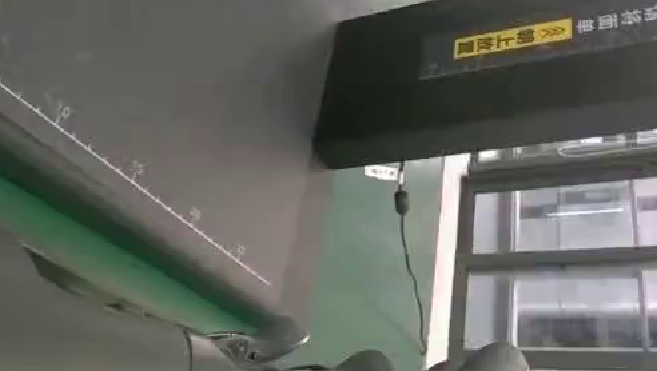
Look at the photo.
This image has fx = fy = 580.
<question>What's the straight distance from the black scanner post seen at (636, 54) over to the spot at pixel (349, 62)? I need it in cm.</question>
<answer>approx. 23 centimeters</answer>
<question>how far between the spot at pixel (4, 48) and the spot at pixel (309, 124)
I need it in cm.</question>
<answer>approx. 26 centimeters</answer>
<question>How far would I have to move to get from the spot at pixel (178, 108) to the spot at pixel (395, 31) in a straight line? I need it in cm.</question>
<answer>approx. 23 centimeters</answer>
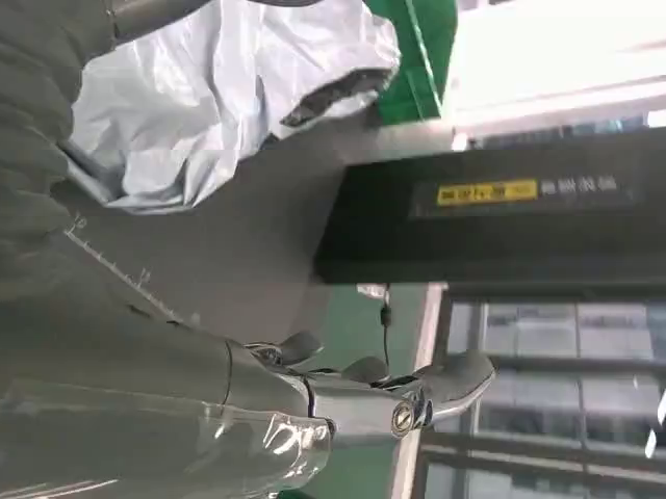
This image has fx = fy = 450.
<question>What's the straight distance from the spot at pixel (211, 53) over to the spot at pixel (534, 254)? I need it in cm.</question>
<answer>approx. 27 centimeters</answer>
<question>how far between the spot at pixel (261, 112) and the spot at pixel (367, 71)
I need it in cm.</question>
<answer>approx. 9 centimeters</answer>
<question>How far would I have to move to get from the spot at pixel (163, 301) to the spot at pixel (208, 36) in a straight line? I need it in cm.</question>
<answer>approx. 15 centimeters</answer>
